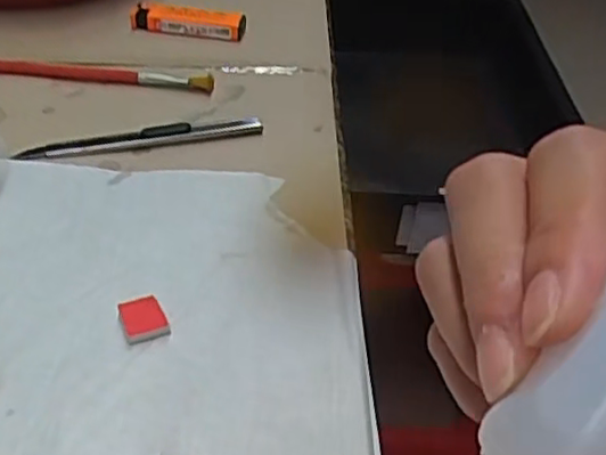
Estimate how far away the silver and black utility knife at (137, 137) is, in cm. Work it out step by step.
Edges: (13, 155), (261, 123)
Actual size across the line of sight ≈ 14.3 cm
Size in pixels = √((261 - 13)² + (155 - 123)²) = 250 px
Focal length ≈ 750 px
Depth = focal length · actual size / size in pixels = 750 · 14.3 / 250 = 42.9 cm
